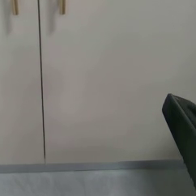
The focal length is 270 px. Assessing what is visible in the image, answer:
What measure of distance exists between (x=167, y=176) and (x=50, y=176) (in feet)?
1.274

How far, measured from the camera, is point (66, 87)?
60.1 centimetres

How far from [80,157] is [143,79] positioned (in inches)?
11.72

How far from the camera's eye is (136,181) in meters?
0.880

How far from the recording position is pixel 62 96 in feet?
2.021

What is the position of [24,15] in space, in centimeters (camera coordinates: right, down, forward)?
(-13.6, -15.2, 48.2)

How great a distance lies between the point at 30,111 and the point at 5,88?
3.45 inches

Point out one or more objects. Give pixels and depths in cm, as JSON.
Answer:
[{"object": "cabinet doors", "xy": [41, 64], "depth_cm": 55.5}]

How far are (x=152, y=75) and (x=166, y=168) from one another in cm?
43.5

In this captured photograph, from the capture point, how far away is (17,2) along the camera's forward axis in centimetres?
44.8

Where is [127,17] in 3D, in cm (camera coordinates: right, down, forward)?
(5.1, -15.0, 52.3)

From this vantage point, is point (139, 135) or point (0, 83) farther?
point (139, 135)

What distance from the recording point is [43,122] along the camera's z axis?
0.660m

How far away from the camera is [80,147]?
0.740 m

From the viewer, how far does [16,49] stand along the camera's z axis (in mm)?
522

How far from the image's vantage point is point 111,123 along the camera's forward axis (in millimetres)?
696

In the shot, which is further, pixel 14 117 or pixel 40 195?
pixel 40 195

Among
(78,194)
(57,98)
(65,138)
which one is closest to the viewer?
(57,98)
